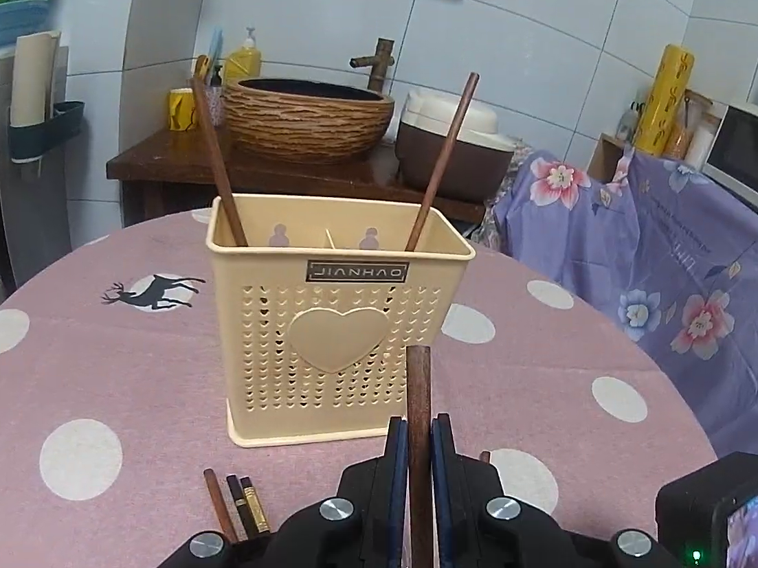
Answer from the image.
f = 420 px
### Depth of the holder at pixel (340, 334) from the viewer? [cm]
roughly 23.2 cm

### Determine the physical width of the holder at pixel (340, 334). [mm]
roughly 129 mm

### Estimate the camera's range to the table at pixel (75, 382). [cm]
roughly 25.5 cm

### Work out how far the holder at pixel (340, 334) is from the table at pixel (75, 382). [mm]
roughly 240 mm

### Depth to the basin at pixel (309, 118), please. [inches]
roughly 27.7 in

